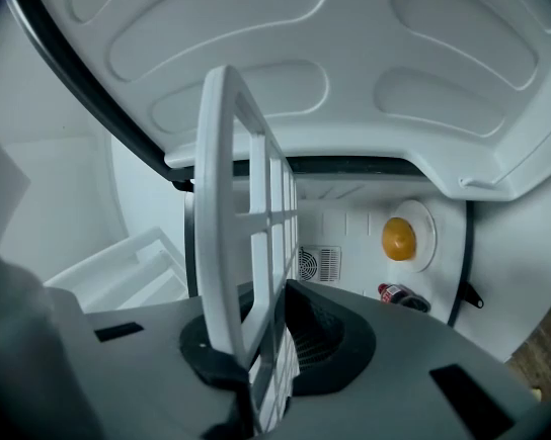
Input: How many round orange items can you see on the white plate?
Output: Just one
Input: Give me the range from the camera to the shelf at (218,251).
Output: 4.0 centimetres.
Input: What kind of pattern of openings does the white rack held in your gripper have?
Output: A grid of rectangular openings
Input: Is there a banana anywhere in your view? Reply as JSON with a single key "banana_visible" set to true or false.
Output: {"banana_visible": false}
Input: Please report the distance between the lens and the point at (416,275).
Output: I'd say 23.0 centimetres.
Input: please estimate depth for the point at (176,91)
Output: Its depth is about 7.4 centimetres.
